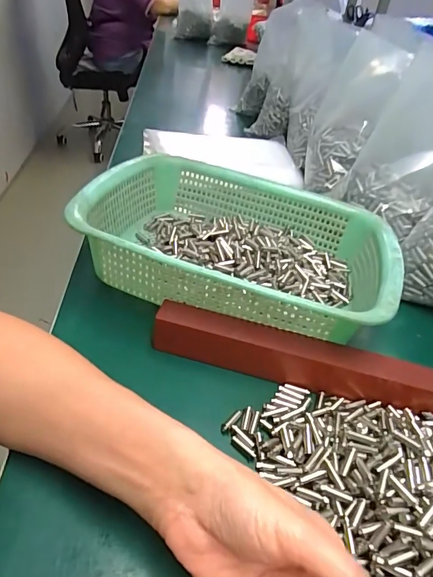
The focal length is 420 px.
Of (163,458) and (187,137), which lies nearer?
(163,458)

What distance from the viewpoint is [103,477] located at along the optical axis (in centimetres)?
24.0

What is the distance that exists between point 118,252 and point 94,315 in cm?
9.1

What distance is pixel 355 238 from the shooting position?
0.49 metres

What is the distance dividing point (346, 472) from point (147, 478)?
0.14 metres

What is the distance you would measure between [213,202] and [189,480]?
37.6 cm

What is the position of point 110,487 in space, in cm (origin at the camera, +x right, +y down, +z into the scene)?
(-6.0, 11.2, 23.8)

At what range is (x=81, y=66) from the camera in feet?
7.53

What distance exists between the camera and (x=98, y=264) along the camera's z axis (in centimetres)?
38.6

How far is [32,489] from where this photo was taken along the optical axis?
260 mm

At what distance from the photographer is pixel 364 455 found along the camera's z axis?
28.7cm

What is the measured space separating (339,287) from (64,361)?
0.29 m

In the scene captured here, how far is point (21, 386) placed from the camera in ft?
0.85

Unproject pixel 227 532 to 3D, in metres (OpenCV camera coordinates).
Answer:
(0.005, 0.116, 0.200)

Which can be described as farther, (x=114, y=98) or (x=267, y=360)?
(x=114, y=98)

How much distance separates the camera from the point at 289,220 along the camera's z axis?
1.672 ft

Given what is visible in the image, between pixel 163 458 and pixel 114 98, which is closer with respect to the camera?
pixel 163 458

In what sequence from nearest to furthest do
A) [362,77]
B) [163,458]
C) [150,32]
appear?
[163,458] → [362,77] → [150,32]

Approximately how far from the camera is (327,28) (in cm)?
66.9

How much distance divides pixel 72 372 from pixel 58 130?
2640 mm

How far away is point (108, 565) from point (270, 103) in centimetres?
78.8

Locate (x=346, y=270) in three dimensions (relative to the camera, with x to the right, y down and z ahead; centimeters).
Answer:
(15.1, -2.1, 48.8)

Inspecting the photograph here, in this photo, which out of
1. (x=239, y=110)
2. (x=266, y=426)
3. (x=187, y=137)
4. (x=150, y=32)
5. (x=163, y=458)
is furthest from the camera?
(x=150, y=32)
